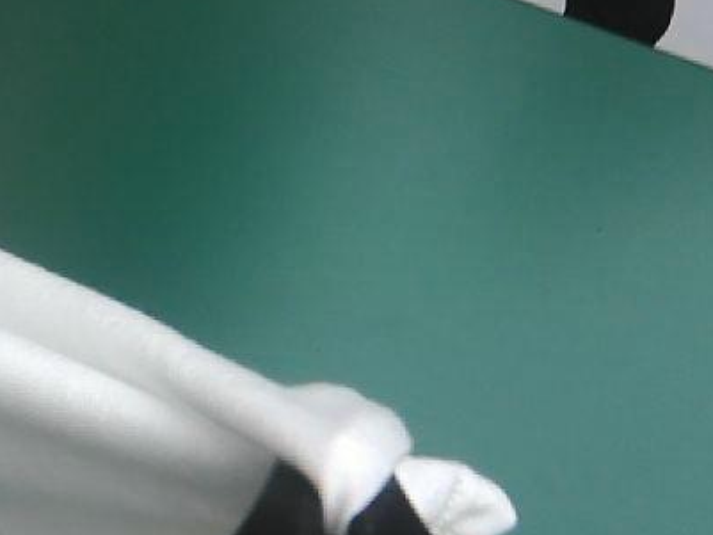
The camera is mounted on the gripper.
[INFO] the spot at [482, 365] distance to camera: 465 millimeters
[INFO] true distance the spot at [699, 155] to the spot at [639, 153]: 36 millimeters
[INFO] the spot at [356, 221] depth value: 494 millimeters
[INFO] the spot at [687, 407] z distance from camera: 467 millimeters
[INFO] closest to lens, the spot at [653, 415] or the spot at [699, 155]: the spot at [653, 415]
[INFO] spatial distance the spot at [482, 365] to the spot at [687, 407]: 108 millimeters
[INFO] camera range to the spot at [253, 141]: 510 millimeters
